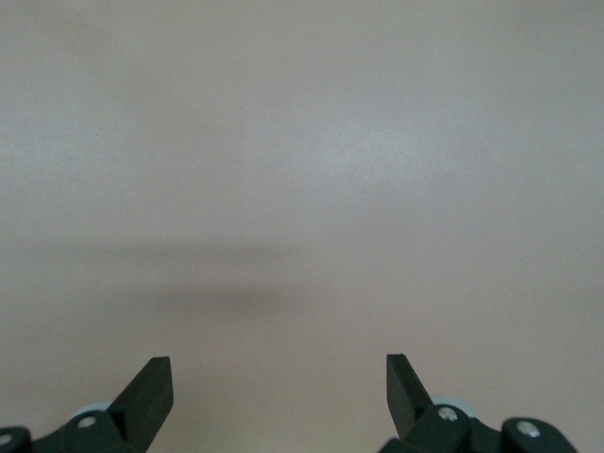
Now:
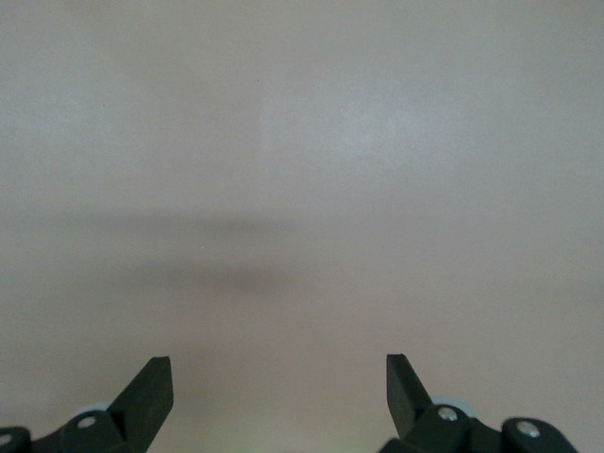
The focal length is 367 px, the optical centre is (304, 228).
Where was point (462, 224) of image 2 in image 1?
[440, 235]
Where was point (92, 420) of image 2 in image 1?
on the gripper
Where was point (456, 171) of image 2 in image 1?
[431, 185]
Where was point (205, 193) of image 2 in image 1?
[194, 214]
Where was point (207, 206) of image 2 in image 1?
[196, 226]
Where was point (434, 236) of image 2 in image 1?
[414, 247]
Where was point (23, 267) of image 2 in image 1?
[19, 291]
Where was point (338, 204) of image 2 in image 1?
[321, 220]
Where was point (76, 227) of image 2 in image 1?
[71, 251]
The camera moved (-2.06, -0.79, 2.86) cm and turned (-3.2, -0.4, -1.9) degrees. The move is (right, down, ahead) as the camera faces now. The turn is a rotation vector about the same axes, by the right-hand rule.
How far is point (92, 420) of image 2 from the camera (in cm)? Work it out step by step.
Match in image 1: it moves with the camera, so can't triangulate
Estimated depth ≈ 10.5 cm
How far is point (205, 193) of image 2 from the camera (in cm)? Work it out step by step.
Match in image 1: (194, 214)
Lens distortion: small
With the camera's turn undone = (194, 214) rotated by (3.2, 0.4, 1.9) degrees = (197, 190)
Parallax in x = 197 - 205 = -8 px, too small to triangulate
Estimated depth ≈ 58.3 cm
